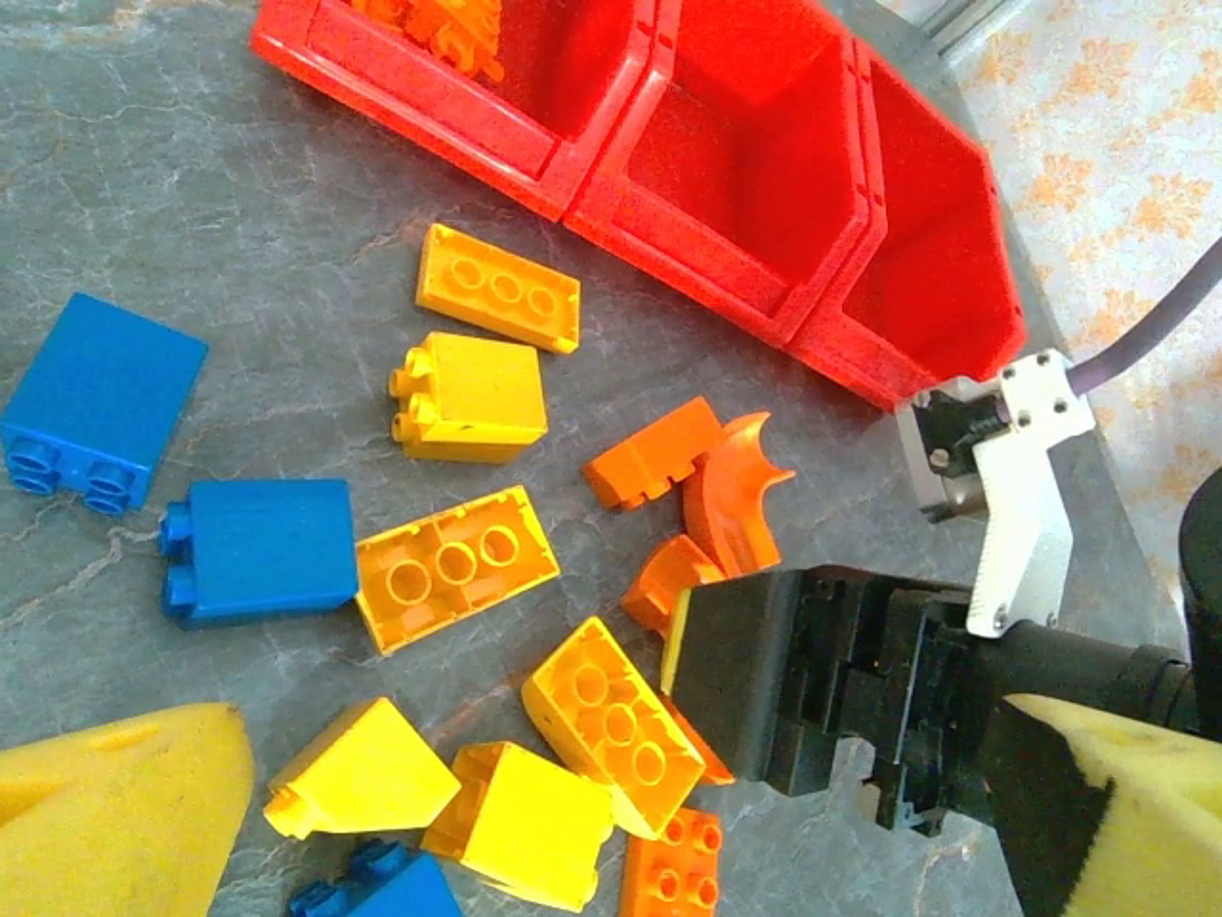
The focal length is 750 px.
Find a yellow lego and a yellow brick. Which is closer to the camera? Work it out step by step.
Yellow lego: at (472, 281), depth ≈ 28.2 cm
Yellow brick: at (468, 392), depth ≈ 23.8 cm
Depths: 23.8 < 28.2
Closer: yellow brick
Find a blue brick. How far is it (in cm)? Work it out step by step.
Position in the image: (90, 415)
Edges: (60, 487), (133, 316)
Size in the image = √((133 − 60)² + (487 − 316)²) = 186 px
Actual size ≈ 4.6 cm
Depth = focal length × actual size / size in the image = 750 × 4.6 / 186 = 18.5 cm
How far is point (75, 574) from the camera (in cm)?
18.9
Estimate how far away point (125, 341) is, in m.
0.185
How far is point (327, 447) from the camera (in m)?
0.238
